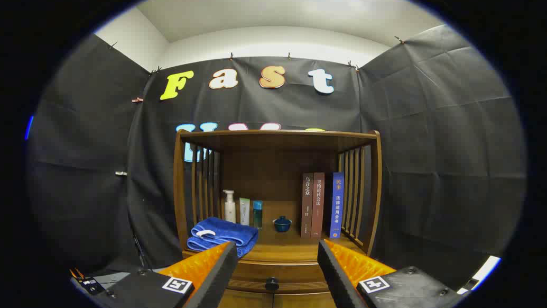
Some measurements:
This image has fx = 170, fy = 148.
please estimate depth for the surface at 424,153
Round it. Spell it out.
sixty-four centimetres
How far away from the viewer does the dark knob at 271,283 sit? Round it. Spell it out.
thirty-one centimetres
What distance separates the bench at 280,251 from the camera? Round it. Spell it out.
forty-three centimetres
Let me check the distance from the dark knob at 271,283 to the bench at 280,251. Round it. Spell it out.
thirteen centimetres
